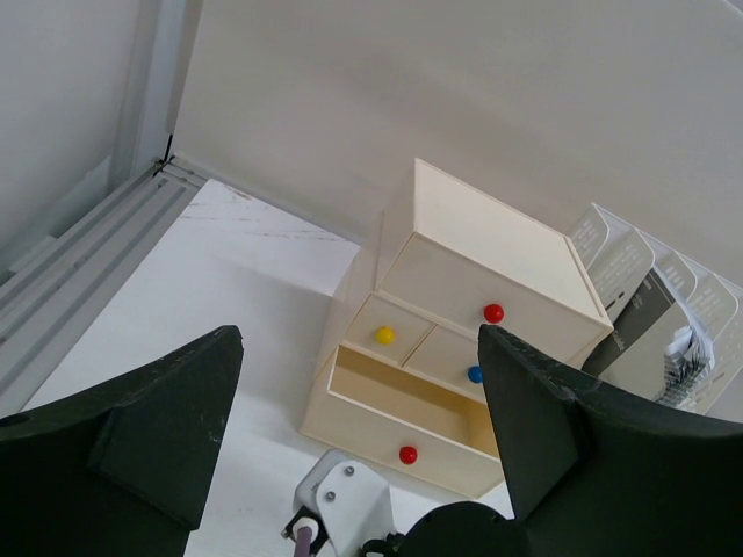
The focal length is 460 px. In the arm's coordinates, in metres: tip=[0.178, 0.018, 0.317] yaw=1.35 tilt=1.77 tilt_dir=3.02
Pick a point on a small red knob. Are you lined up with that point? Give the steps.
Small red knob: pixel (409, 453)
Spot straight below the gripper: below the image
Offset right in the image ≈ 0.181 m
Offset up in the image ≈ 0.155 m
Image right, in the arm's axes = (cos(yaw), sin(yaw)) = (cos(1.35), sin(1.35)) = (0.219, 0.976)
Image up, in the arm's axes = (-sin(yaw), cos(yaw)) = (-0.976, 0.219)
Move = offset right * image right + offset up * image up = 0.181 * (0.219, 0.976) + 0.155 * (-0.976, 0.219) = (-0.112, 0.211) m
Goal = tip + move = (0.178, 0.018) + (-0.112, 0.211) = (0.066, 0.229) m
Distance to move = sqrt((-0.112)^2 + 0.211^2) = 0.239 m
Lined up (within 0.02 m)? 0.239 >= 0.02, so no
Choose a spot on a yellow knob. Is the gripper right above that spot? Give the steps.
Yellow knob: pixel (386, 335)
Spot straight below the gripper: below the image
Offset right in the image ≈ 0.116 m
Offset up in the image ≈ 0.227 m
Image right, in the arm's axes = (cos(yaw), sin(yaw)) = (cos(1.35), sin(1.35)) = (0.219, 0.976)
Image up, in the arm's axes = (-sin(yaw), cos(yaw)) = (-0.976, 0.219)
Move = offset right * image right + offset up * image up = 0.116 * (0.219, 0.976) + 0.227 * (-0.976, 0.219) = (-0.196, 0.163) m
Goal = tip + move = (0.178, 0.018) + (-0.196, 0.163) = (-0.018, 0.181) m
Distance to move = sqrt((-0.196)^2 + 0.163^2) = 0.255 m
Lined up (within 0.02 m)? 0.255 >= 0.02, so no
